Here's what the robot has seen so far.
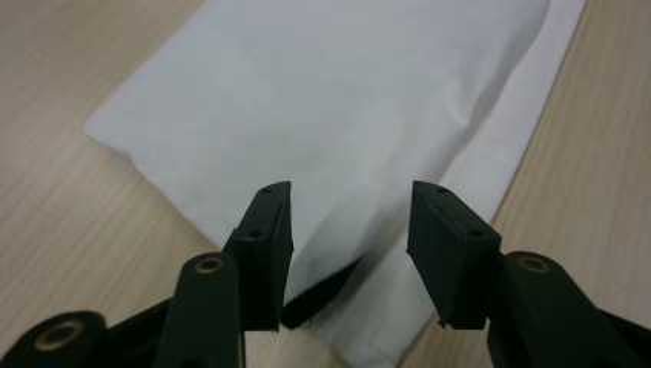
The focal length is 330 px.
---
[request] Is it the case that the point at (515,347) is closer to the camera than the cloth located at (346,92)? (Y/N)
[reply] Y
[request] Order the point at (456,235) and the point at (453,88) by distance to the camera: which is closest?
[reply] the point at (456,235)
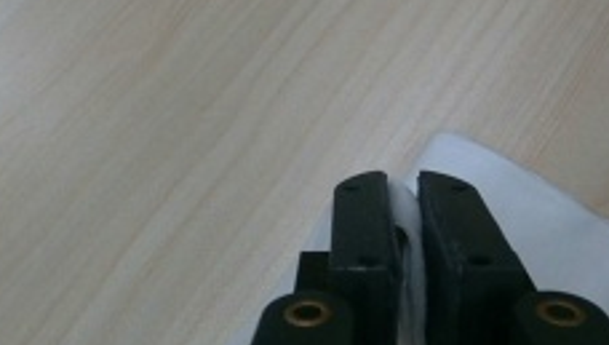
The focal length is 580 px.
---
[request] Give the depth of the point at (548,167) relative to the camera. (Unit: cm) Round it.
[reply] 19 cm
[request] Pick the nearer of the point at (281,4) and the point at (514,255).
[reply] the point at (514,255)
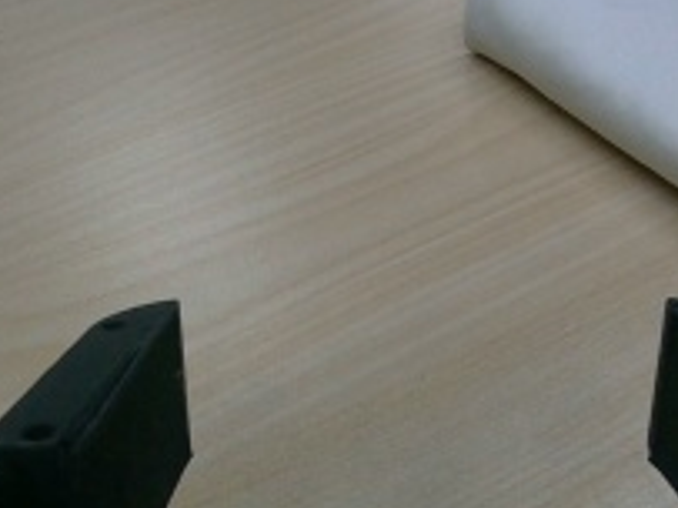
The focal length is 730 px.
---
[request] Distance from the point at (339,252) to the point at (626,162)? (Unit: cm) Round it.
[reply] 8 cm
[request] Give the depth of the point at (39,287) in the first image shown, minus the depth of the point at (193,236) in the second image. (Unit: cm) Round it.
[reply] -6 cm
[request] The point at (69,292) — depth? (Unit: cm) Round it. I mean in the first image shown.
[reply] 15 cm
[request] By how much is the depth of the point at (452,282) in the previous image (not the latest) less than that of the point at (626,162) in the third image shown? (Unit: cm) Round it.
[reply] 12 cm
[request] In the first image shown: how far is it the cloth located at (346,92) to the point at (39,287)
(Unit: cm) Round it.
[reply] 17 cm
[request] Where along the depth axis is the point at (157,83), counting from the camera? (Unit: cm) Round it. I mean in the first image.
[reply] 19 cm
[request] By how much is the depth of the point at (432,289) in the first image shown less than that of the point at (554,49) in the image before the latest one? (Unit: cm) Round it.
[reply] 12 cm
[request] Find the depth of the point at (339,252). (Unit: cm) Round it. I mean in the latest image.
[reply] 18 cm
